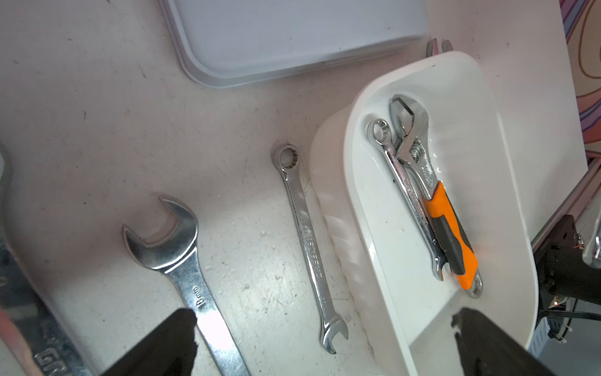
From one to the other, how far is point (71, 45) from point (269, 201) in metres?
0.128

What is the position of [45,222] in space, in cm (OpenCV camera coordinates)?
(-12.0, 1.4, 14.3)

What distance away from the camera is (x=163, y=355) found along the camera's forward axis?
8.5cm

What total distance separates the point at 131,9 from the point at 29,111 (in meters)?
0.068

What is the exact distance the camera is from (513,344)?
0.072 meters

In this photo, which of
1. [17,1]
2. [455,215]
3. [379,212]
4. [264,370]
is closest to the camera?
[17,1]

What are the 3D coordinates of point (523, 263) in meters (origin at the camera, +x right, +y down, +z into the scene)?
(0.202, 0.064, 0.235)

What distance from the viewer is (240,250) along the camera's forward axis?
7.23 inches

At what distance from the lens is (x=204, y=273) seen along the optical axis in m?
0.175

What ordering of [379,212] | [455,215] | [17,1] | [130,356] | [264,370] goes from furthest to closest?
[455,215] > [379,212] > [264,370] > [17,1] > [130,356]

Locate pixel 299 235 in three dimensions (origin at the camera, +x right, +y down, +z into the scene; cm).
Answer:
(0.1, 3.1, 20.1)

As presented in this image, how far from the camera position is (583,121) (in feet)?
1.561

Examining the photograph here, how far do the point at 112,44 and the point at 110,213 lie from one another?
0.273ft

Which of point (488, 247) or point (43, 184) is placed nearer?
point (43, 184)

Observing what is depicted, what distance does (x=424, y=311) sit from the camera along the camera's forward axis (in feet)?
0.850

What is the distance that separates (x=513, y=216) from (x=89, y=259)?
0.309 metres

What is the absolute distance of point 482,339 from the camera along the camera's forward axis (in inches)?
3.10

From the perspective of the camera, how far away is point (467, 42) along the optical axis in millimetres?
287

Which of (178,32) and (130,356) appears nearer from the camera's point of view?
(130,356)

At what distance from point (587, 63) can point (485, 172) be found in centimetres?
44.8

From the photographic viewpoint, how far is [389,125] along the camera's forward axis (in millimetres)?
238

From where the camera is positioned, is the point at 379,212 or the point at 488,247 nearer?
the point at 379,212

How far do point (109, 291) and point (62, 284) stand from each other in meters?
0.019
